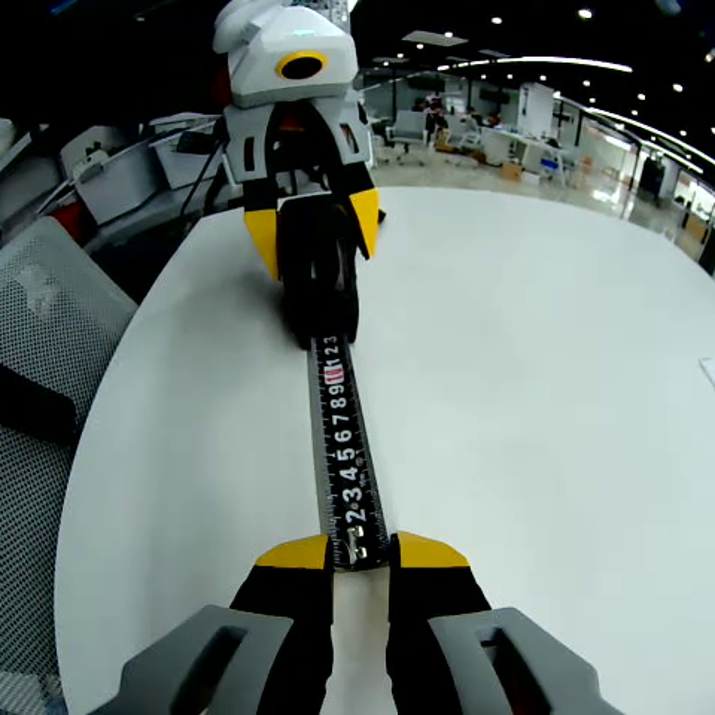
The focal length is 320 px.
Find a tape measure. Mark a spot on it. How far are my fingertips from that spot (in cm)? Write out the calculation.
Where the fingertips would meet: at (373, 523), depth ~ 12.5 cm
Tape measure: at (353, 520), depth ~ 12.1 cm
Ahead = object depth - fingertip depth = 12.1 - 12.5 = -0.4 cm
Right of the fingertips ~ -0.8 cm
Down from the fingertips ~ -0.4 cm
Distance = sqrt(ahead**2 + right**2 + down**2) = sqrt((-0.4)**2 + (-0.8)**2 + (-0.4)**2) = 1.0 cm
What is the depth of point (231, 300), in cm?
24.2
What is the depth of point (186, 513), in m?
0.131
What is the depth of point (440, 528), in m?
0.128
